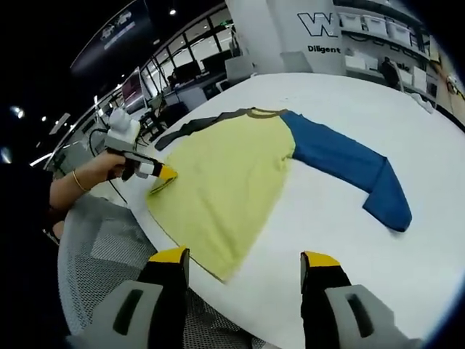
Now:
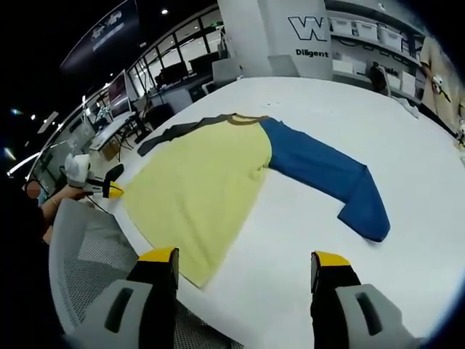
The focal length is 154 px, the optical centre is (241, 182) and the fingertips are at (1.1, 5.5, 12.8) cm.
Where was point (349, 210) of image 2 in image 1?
[373, 200]
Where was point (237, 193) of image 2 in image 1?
[262, 183]
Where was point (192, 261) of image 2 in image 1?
[216, 254]
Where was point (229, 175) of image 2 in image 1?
[252, 166]
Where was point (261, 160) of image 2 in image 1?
[285, 151]
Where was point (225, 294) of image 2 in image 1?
[250, 289]
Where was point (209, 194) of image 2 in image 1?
[233, 185]
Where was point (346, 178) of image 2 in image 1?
[369, 169]
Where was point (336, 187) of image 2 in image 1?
[359, 178]
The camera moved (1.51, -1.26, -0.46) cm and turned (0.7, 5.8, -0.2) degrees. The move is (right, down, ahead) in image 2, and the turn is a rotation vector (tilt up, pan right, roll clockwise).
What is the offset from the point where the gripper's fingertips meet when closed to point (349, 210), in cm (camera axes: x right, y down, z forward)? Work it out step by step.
Match in image 1: (373, 200)
Lens distortion: too large to triangulate
Depth ≈ 18.9 cm
Right of the camera ≈ 16.4 cm
Down from the camera ≈ 4.3 cm
From the fingertips = (right, down, depth) − fingertips = (16.4, 4.3, 18.9) − (1.1, 5.5, 12.8) = (15.3, -1.2, 6.1) cm
Between the fingers? no
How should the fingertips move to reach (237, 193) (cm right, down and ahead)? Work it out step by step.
Match in image 1: (262, 183)
Lens distortion: small
Without the rotation = (262, 183) rotated by (-0.7, -5.8, 0.2) degrees = (246, 185)
Shift in x = 246 − 237 = 9 px, too small to triangulate
Depth ≈ 26.1 cm
Right of the camera = (x − centre x) × depth ÷ focal length = (237 − 241) × 26.1 ÷ 154 = -0.7 cm
Down from the camera = (y − centre y) × depth ÷ focal length = (193 − 182) × 26.1 ÷ 154 = 1.9 cm
From the fingertips = (right, down, depth) − fingertips = (-0.7, 1.9, 26.1) − (1.1, 5.5, 12.8) = (-1.8, -3.6, 13.3) cm
Between the fingers? no
